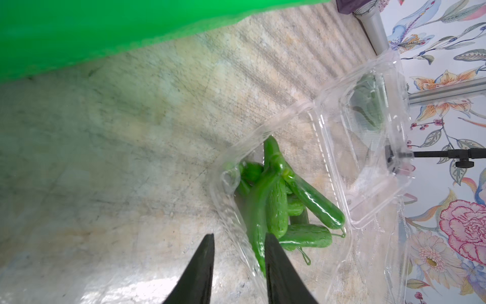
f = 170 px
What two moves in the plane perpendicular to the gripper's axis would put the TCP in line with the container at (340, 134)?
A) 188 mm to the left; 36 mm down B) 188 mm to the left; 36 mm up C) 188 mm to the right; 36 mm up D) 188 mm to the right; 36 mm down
D) 188 mm to the right; 36 mm down

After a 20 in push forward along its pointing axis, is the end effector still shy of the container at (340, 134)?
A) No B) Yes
A) No

